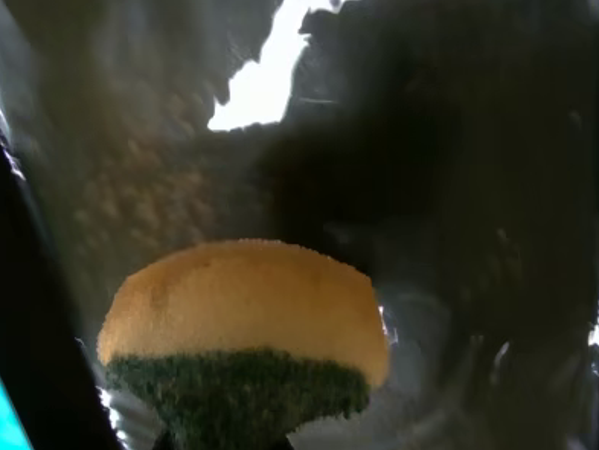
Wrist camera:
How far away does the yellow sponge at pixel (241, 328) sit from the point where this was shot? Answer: 7.4 centimetres.
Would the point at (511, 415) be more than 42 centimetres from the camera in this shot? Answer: No.
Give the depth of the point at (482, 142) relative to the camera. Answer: 14.3 centimetres.
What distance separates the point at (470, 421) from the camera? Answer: 17.6 centimetres.
